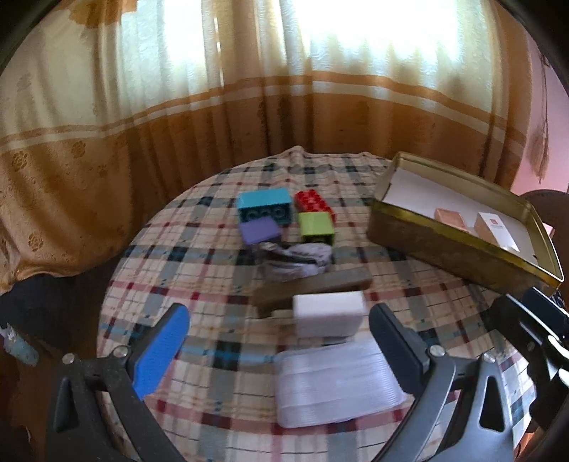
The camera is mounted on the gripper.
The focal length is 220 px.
Estimate the distance between the camera and pixel (262, 411). Measure in cm. No need to be exact. Answer: Around 11 cm.
Which object, pixel (446, 310) or pixel (351, 81), has more distance to the camera? Answer: That's pixel (351, 81).
What is the depth value of pixel (249, 147) in cm? No need to be exact. Answer: 67 cm, roughly.
Which is the closer of the two, pixel (298, 74) or pixel (105, 197)? Answer: pixel (298, 74)
Tell me how far into the scene pixel (195, 227) sits, measured from the camera. Measure in cm. No need to be exact. Answer: 27 cm from the camera.
